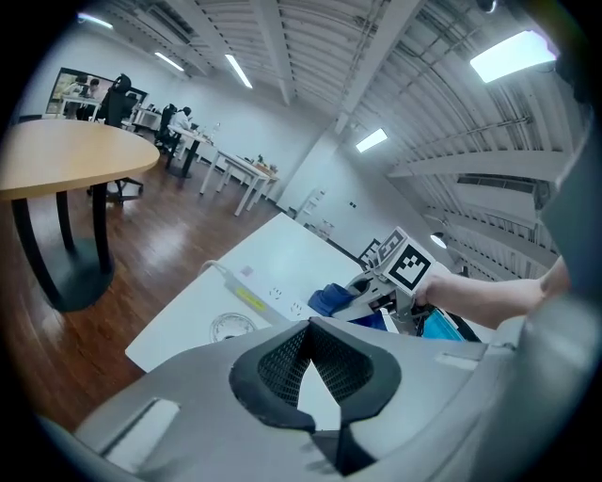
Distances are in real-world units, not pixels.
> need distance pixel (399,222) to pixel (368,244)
4.1 feet
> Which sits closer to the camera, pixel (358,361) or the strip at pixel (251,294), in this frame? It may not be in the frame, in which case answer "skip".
Should be pixel (358,361).
